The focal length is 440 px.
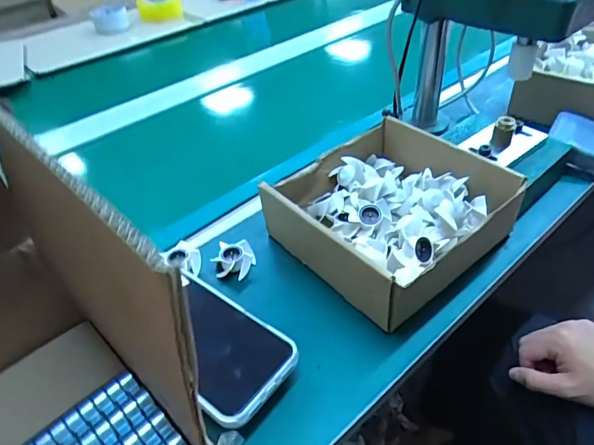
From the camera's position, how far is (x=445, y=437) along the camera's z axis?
0.790m

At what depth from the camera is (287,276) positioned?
46.3 cm

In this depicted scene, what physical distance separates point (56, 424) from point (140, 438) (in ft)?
0.215

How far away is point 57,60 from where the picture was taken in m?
1.330

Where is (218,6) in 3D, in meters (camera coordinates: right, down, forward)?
(-0.260, -0.715, 1.463)

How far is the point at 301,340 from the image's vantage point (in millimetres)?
405

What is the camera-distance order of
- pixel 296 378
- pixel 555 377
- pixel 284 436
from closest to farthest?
pixel 284 436, pixel 296 378, pixel 555 377

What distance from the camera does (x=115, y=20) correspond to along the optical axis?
1205 mm

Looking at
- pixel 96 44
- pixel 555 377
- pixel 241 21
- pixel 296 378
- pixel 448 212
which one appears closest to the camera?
pixel 296 378

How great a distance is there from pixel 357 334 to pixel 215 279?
15.8cm

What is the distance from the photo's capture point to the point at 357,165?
51.9cm

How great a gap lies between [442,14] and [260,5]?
104.1cm

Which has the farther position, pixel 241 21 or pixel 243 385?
pixel 241 21

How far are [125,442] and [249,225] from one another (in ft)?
0.848

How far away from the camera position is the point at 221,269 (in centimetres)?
46.3

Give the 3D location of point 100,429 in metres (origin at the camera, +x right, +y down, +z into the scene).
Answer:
(-0.140, 0.147, 0.314)

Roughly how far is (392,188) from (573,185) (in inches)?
9.27

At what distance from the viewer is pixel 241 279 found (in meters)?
0.457

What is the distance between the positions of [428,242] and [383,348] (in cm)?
10.3

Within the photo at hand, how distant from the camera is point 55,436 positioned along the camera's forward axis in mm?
314

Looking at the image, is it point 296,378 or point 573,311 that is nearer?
point 296,378

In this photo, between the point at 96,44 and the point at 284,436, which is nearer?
the point at 284,436

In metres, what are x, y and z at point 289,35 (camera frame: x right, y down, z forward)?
(-0.027, -0.656, 1.547)
